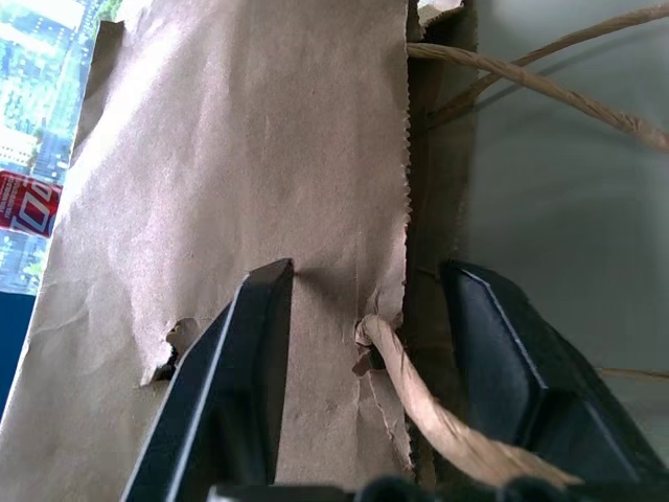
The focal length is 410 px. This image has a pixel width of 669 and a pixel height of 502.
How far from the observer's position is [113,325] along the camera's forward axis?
0.133 m

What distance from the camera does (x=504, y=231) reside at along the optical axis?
113 mm

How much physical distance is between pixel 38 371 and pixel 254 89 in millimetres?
119

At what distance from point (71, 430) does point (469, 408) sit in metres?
0.120

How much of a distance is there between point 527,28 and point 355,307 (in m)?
0.099

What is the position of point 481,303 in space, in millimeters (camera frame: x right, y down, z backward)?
(30, 10, -83)

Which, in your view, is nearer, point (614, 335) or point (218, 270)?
point (614, 335)

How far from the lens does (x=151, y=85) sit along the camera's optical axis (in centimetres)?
16.0

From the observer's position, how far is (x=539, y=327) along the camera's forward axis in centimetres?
7.1

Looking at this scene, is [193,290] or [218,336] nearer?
[218,336]

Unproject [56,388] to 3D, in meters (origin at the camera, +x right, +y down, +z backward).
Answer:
(-0.090, 0.043, -0.134)

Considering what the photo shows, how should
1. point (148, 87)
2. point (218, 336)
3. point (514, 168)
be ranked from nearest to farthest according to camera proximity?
point (218, 336) → point (514, 168) → point (148, 87)

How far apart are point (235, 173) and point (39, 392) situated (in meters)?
0.098

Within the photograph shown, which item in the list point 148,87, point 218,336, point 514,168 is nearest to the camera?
point 218,336

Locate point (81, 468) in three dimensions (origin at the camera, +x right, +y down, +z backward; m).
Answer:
(-0.079, 0.066, -0.129)

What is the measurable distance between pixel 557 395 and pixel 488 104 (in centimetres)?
9.5

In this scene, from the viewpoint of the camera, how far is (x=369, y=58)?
118 mm

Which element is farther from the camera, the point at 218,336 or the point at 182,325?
the point at 182,325

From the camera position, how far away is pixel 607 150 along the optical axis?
0.330 ft

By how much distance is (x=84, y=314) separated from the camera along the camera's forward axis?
0.460ft

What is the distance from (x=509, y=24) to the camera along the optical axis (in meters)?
0.128

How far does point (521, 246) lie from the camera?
0.108m

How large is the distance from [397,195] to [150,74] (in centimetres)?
12.1
